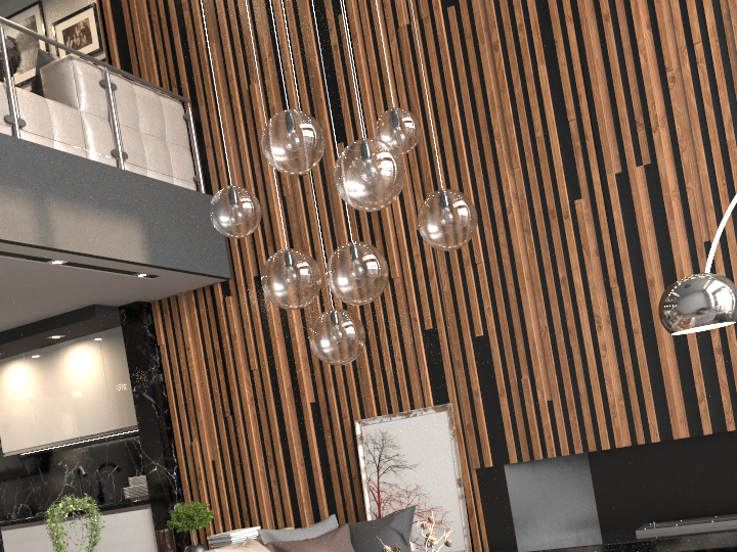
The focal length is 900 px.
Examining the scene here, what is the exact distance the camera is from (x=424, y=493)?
5731 millimetres

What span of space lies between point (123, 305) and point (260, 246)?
4.09 feet

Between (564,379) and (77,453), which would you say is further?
(77,453)

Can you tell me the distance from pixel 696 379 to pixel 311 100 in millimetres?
3216

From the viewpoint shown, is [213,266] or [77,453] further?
[77,453]

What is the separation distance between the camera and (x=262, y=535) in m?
5.43

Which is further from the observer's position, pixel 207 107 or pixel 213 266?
pixel 207 107

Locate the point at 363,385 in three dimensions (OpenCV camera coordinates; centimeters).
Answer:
(-3, 75, 610)

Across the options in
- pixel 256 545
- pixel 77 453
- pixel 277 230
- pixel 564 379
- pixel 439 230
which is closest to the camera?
pixel 439 230

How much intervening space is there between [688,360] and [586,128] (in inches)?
59.6

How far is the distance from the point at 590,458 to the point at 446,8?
304 cm

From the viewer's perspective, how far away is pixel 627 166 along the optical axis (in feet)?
17.8

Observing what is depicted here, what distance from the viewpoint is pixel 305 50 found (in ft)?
21.5

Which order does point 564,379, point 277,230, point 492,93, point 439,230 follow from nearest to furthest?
1. point 439,230
2. point 564,379
3. point 492,93
4. point 277,230

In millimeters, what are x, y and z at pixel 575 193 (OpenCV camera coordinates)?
(1256, -487, 5582)

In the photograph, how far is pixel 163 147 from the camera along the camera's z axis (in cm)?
649

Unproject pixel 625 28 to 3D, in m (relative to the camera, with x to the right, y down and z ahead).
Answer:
(1.50, -1.42, 5.55)

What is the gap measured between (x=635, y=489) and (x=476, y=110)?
2626mm

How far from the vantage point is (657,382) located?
522 cm

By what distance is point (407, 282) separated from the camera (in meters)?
6.01

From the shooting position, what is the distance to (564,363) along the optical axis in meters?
5.48

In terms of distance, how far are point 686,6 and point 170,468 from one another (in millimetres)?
4623

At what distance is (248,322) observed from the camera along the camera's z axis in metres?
6.55
